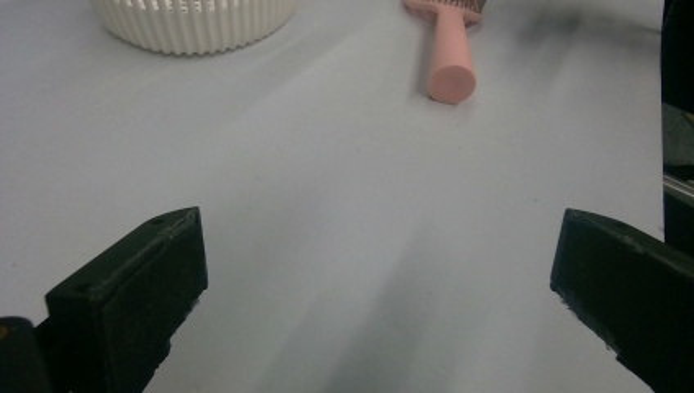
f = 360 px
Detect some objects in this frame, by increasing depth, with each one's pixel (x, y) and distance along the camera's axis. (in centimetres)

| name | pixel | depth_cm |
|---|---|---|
| white plastic basket | [166, 27] | 21.6 |
| pink hairbrush | [452, 77] | 23.1 |

